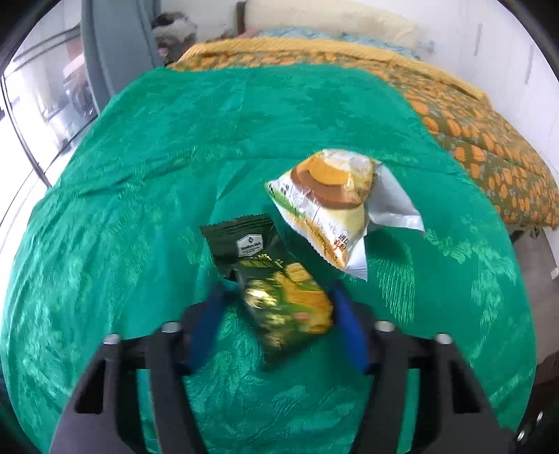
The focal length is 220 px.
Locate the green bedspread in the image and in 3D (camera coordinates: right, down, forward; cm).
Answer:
[140, 182], at (-14.4, -5.5, 18.5)

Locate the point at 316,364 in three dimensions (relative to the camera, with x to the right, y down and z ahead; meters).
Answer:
(0.021, 0.070, 0.099)

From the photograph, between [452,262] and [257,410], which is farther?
[452,262]

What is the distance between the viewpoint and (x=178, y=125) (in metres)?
0.250

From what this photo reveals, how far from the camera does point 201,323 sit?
0.079 metres

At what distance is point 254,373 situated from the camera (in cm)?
9.7

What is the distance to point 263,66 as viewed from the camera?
0.431 metres

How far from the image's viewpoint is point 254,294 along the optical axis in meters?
0.101

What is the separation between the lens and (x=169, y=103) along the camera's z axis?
1.005 feet

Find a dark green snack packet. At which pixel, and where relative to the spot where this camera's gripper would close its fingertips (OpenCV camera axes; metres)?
(273, 276), offset (-0.003, -0.014, -0.022)

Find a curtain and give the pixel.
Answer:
(112, 52)

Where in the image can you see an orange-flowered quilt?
(489,140)

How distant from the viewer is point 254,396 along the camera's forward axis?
8.9 cm

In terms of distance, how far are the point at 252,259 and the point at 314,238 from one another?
35 mm

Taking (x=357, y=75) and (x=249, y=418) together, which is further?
(x=357, y=75)

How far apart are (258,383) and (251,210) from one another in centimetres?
11.8

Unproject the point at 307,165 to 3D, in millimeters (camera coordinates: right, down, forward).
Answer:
(18, -42, 124)

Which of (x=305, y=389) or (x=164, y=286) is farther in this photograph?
(x=164, y=286)

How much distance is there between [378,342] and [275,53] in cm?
89.1

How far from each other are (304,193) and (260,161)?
93 mm

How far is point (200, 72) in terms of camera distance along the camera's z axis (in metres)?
0.423
